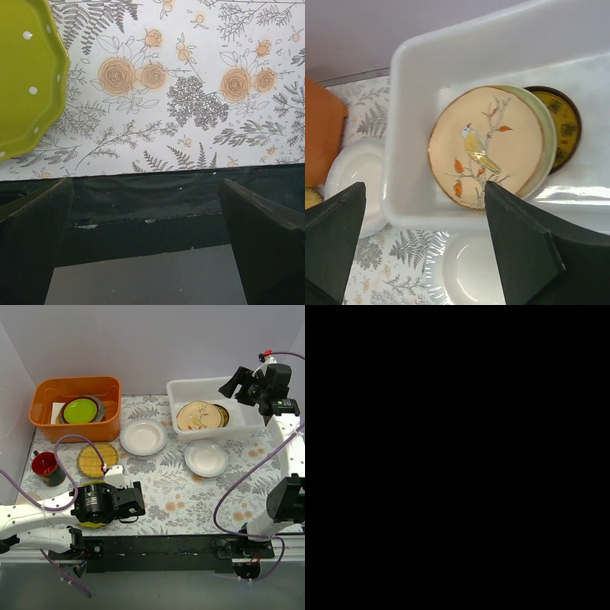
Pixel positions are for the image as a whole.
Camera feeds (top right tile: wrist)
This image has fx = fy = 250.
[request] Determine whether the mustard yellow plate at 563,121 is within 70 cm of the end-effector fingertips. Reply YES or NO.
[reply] YES
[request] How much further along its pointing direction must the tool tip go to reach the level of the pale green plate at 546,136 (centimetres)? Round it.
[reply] 17
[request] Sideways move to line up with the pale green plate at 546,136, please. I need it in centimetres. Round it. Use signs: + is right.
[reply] 17
